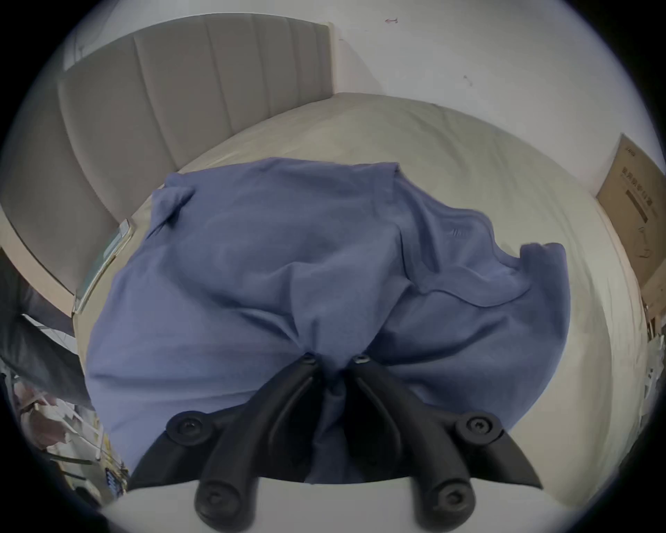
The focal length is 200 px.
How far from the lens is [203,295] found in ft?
0.40

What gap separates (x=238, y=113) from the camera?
343 mm

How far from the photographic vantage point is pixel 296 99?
482mm

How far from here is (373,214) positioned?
155 mm

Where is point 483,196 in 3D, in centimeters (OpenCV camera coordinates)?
(17.9, -8.5, 18.0)

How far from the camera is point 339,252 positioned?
135mm

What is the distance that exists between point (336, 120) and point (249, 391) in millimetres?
461

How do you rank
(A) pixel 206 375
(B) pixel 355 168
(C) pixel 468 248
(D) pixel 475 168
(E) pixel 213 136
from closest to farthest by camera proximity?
(A) pixel 206 375 < (C) pixel 468 248 < (B) pixel 355 168 < (D) pixel 475 168 < (E) pixel 213 136

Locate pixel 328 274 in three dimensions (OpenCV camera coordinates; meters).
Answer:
(-0.003, 0.004, 0.119)

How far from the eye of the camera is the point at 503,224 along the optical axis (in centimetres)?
15.4

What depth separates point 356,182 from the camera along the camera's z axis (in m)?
0.17

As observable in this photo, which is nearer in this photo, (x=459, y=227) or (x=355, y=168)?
(x=459, y=227)

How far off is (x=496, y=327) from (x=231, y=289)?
0.606 ft

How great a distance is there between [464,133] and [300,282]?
0.52 m

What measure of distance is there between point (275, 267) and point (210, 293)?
5.2cm

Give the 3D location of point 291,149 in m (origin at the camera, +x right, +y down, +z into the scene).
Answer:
(-0.062, -0.175, 0.255)

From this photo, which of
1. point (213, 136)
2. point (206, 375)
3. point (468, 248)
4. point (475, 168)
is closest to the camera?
point (206, 375)

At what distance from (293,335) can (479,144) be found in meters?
0.49

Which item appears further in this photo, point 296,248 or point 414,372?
point 296,248

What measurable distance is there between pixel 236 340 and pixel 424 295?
0.403 feet

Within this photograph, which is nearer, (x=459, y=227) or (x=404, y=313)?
(x=404, y=313)

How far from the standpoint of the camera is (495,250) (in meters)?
0.13

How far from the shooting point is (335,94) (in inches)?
25.78
